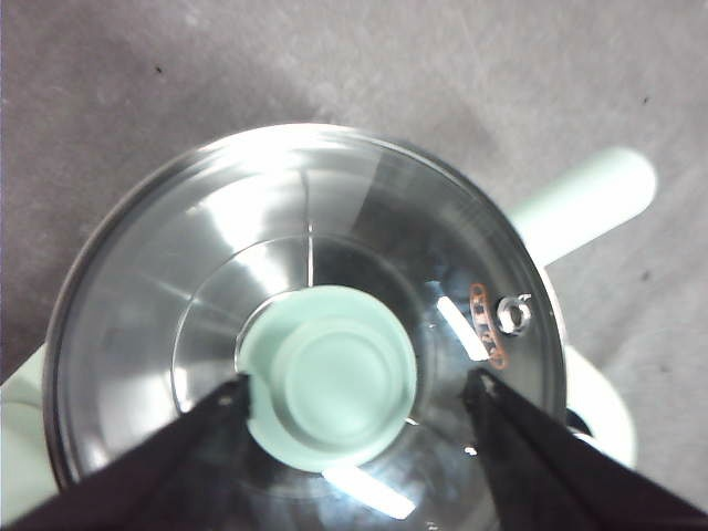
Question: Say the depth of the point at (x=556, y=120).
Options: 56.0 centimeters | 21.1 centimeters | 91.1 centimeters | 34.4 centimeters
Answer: 34.4 centimeters

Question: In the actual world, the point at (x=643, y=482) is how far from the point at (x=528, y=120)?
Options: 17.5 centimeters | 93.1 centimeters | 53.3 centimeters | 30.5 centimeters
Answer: 30.5 centimeters

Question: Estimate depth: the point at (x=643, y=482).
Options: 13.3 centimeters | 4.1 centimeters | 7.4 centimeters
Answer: 7.4 centimeters

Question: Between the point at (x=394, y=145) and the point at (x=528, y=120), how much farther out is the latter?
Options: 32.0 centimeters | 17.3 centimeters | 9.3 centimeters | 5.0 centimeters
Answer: 17.3 centimeters

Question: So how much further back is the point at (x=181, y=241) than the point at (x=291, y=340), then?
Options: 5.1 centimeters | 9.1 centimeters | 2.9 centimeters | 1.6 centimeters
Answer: 5.1 centimeters

